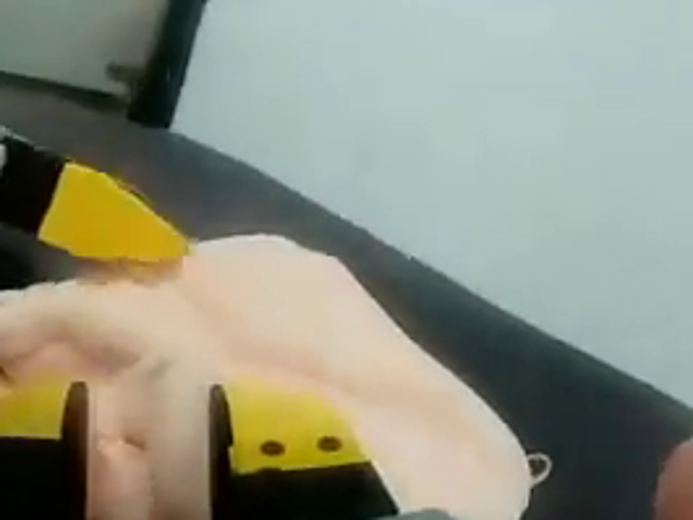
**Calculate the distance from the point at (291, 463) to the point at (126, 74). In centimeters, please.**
Approximately 92.8 centimeters.

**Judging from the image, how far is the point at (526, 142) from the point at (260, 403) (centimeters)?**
~57.3 centimeters

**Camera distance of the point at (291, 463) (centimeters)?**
About 8.8 centimeters.

